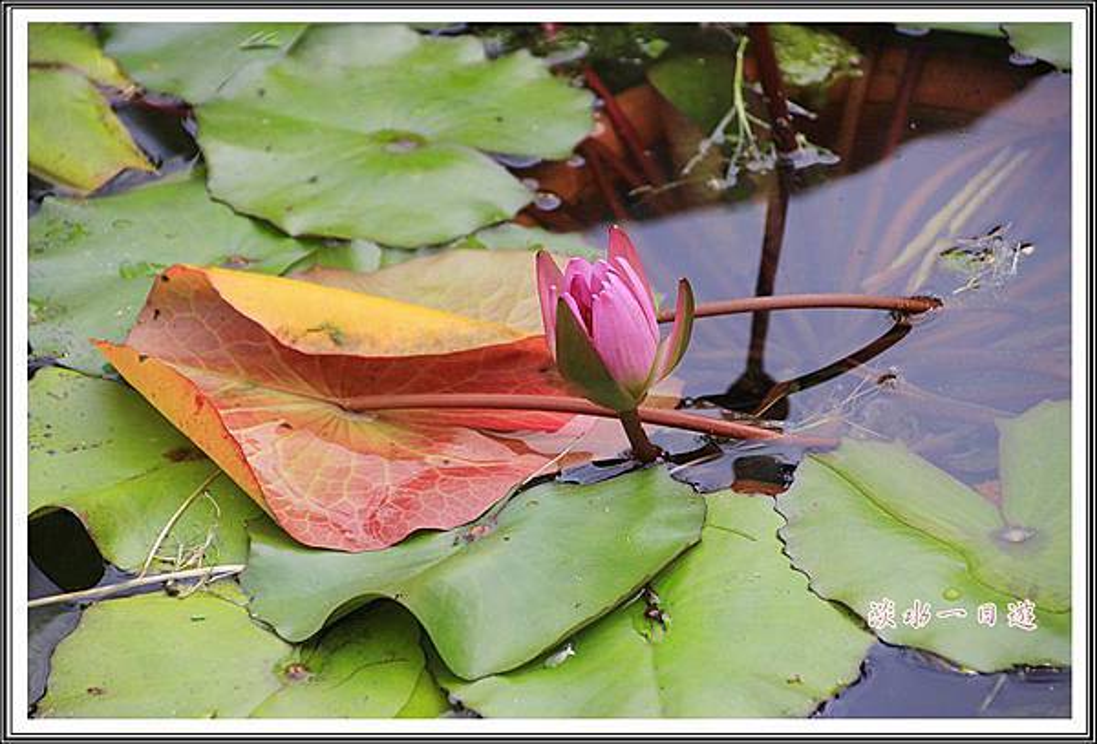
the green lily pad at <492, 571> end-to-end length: 0.210 metres
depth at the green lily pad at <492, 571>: 0.857 metres
